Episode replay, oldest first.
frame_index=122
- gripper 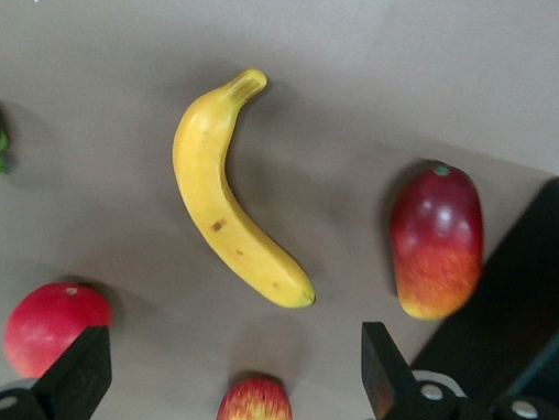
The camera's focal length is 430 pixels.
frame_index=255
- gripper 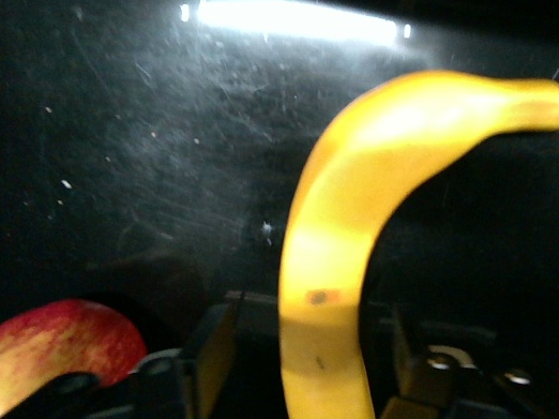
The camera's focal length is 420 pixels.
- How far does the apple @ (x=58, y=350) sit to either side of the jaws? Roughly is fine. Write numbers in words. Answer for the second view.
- ten centimetres left
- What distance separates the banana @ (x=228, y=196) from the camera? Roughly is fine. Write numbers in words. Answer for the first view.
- thirty-one centimetres
